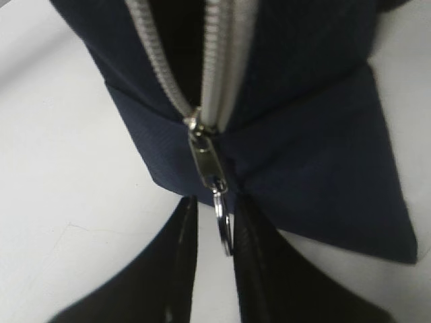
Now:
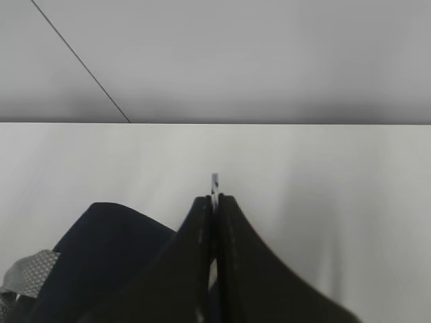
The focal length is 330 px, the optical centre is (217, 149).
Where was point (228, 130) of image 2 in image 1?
out of view
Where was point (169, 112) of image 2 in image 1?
out of view
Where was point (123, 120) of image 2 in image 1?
out of view
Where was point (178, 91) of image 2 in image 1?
out of view
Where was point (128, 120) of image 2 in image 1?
out of view
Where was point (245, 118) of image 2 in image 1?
out of view
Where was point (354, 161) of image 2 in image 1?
out of view
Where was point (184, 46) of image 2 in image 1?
out of view
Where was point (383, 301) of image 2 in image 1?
out of view
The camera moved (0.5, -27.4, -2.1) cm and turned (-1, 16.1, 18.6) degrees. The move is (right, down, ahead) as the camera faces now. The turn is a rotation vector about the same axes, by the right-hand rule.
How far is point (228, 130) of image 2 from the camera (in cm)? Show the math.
Match in image 1: out of view, so can't triangulate
Estimated depth ≈ 41.2 cm
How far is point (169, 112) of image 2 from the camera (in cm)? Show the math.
Match in image 1: out of view, so can't triangulate
Estimated depth ≈ 50.8 cm
